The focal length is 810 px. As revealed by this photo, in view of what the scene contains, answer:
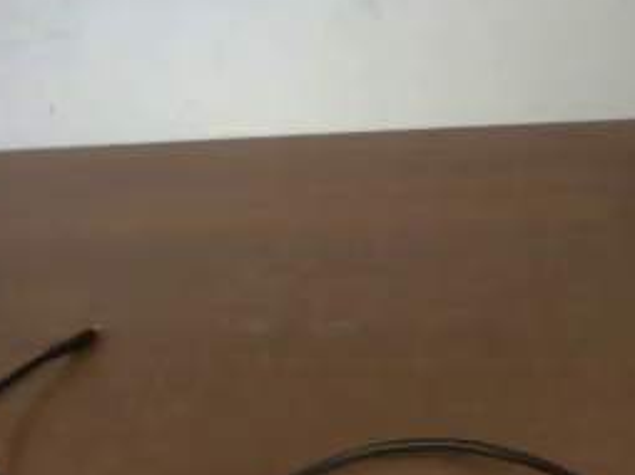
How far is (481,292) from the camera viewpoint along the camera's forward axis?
1.387 feet

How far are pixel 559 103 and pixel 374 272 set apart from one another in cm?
23.8

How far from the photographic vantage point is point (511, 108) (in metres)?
0.603

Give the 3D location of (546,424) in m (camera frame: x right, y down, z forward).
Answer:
(0.097, 0.079, 0.333)

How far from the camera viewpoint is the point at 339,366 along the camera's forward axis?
1.271ft

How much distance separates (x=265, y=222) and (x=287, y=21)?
168 millimetres

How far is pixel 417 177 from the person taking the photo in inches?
21.61

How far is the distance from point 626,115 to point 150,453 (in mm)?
426

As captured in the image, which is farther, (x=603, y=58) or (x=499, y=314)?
(x=603, y=58)

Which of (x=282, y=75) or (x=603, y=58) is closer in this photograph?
(x=603, y=58)

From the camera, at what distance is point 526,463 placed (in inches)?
12.38

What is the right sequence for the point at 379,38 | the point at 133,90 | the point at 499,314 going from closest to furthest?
the point at 499,314
the point at 379,38
the point at 133,90

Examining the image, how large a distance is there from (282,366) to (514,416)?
0.115m

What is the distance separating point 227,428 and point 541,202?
0.248 metres

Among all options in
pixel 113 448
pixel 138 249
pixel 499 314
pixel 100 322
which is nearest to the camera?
pixel 113 448

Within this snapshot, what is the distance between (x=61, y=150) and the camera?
68.3cm

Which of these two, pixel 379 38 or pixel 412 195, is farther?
pixel 379 38

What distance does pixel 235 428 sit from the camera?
1.184 ft

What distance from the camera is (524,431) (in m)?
0.332

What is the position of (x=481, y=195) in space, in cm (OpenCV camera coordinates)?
(10.7, -2.7, 51.5)

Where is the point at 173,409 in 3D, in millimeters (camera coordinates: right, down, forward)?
(-65, 78, 380)

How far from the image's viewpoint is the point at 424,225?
1.617 ft

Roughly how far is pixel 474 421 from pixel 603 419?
0.178ft
